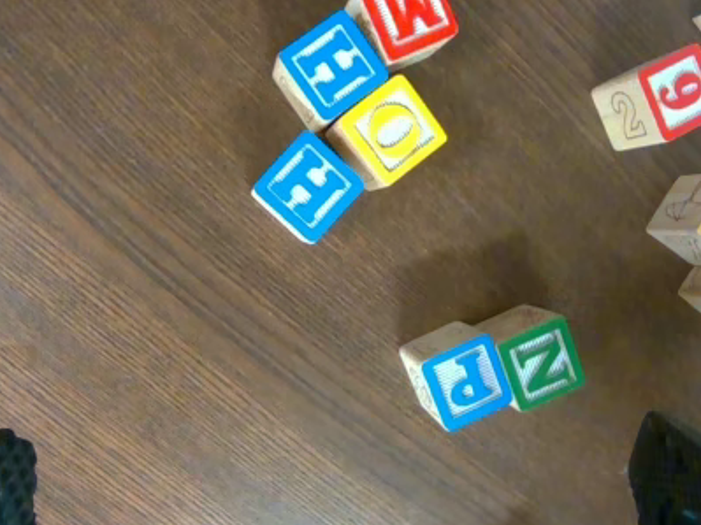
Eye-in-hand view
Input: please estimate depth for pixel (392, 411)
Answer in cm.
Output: 24.7 centimeters
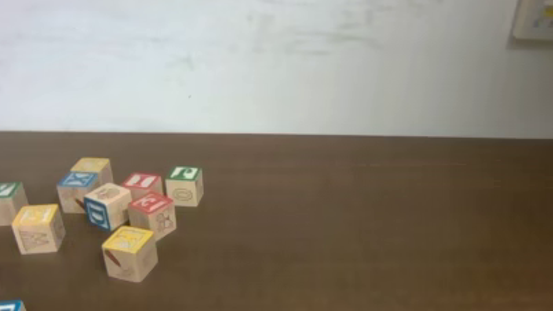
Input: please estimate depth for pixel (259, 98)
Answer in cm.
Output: 61.1 centimeters
